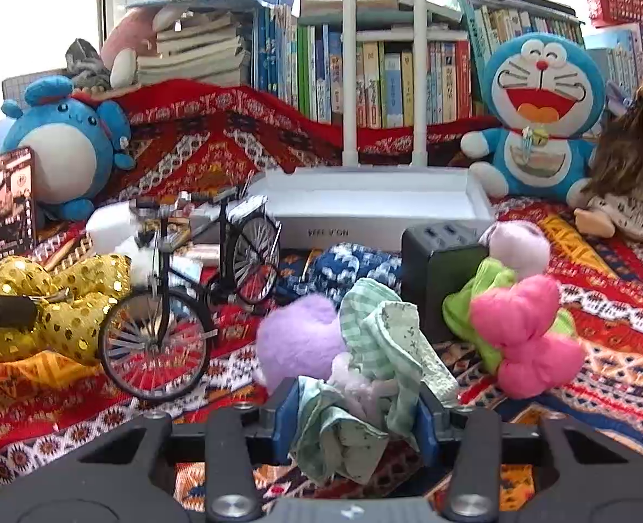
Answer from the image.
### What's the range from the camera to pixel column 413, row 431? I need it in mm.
around 117 millimetres

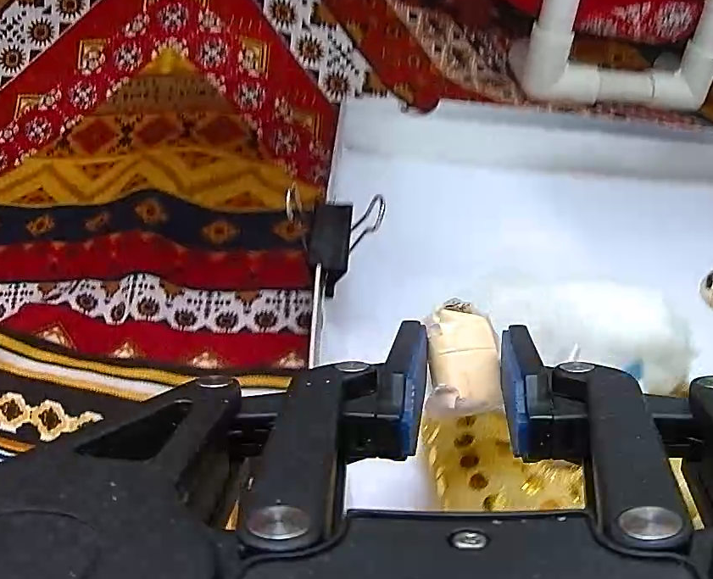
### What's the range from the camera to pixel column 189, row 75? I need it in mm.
around 298 millimetres

